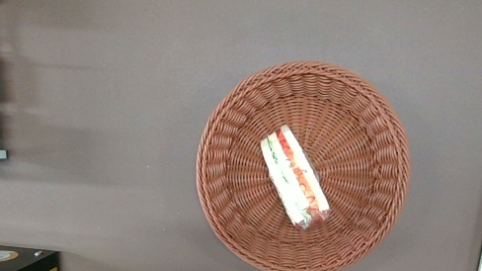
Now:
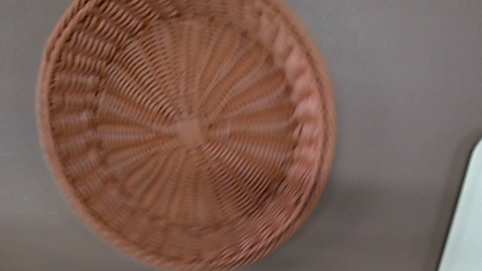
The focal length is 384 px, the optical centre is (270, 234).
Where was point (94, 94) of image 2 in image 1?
[227, 150]
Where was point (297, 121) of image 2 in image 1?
[377, 162]
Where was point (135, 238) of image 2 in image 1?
[258, 253]
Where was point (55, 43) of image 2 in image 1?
[216, 117]
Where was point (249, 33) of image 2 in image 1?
[342, 104]
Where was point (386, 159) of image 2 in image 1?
[438, 186]
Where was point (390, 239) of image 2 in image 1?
[443, 244]
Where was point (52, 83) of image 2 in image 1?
[210, 144]
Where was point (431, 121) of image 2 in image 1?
[468, 158]
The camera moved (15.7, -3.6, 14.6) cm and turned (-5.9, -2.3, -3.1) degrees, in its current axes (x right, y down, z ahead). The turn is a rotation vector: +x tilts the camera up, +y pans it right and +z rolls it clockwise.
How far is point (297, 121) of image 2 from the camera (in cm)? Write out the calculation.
In image 1: (377, 162)
Lens distortion: small
Corrected for the turn = (377, 162) rotated by (5.9, 2.3, 3.1) degrees = (402, 126)
Shift in x = 402 − 297 = 105 px
Pixels from centre = 402 − 270 = 132 px
Depth = (focal length × move right − pixels from centre × move ahead) ÷ shift = (384 × 15.7 − 132 × 14.6) ÷ 105 = (6028.8 − 1927.2) ÷ 105 = 4101.6 ÷ 105 = 39.1 cm
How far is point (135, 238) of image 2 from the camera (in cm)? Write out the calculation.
In image 1: (258, 253)
Lens distortion: small
Corrected for the turn = (258, 253) rotated by (5.9, 2.3, 3.1) degrees = (273, 213)
Shift in x = 273 − 135 = 138 px
Pixels from centre = 273 − 270 = 3 px
Depth = (focal length × move right − pixels from centre × move ahead) ÷ shift = (384 × 15.7 − 3 × 14.6) ÷ 138 = (6028.8 − 43.8) ÷ 138 = 5985 ÷ 138 = 43.4 cm
